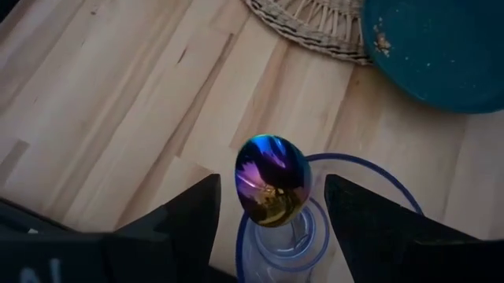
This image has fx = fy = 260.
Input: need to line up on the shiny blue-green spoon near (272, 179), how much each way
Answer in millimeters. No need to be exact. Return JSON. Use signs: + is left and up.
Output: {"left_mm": 2, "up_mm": 4}
